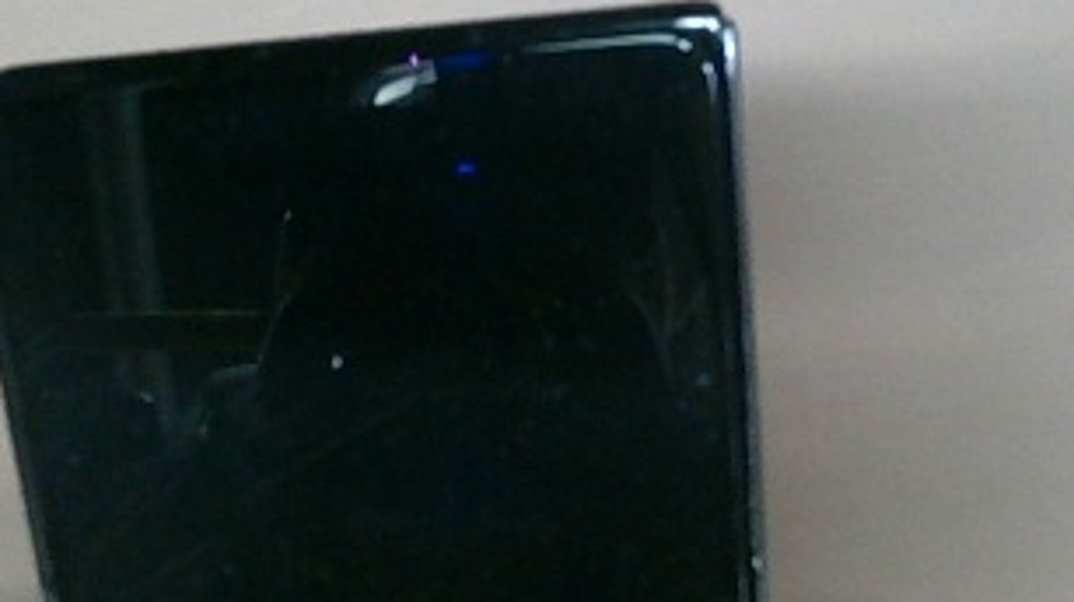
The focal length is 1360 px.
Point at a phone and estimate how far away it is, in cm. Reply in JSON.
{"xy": [372, 316], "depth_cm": 12.4}
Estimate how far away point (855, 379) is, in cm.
19.2
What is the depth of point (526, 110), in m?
0.12
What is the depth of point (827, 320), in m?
0.19
